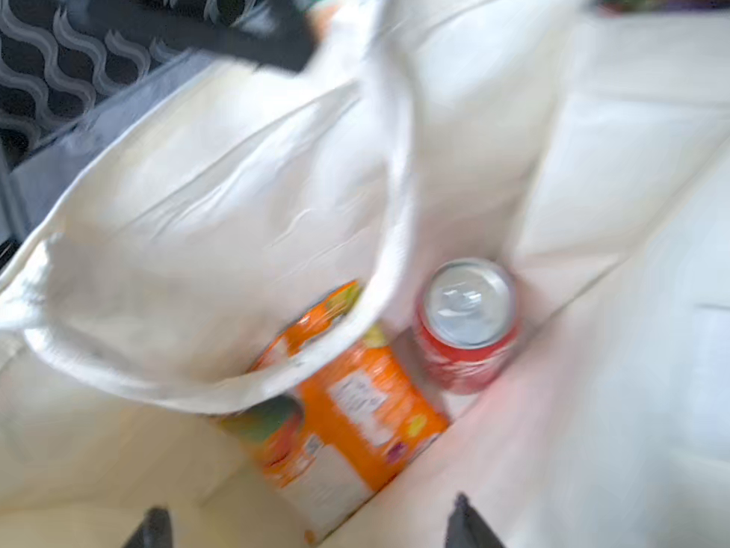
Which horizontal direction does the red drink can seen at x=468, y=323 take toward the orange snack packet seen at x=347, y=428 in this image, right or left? left
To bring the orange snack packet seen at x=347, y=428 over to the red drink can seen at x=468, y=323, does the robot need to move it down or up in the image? up
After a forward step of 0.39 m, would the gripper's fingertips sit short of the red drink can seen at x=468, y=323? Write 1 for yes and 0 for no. 0
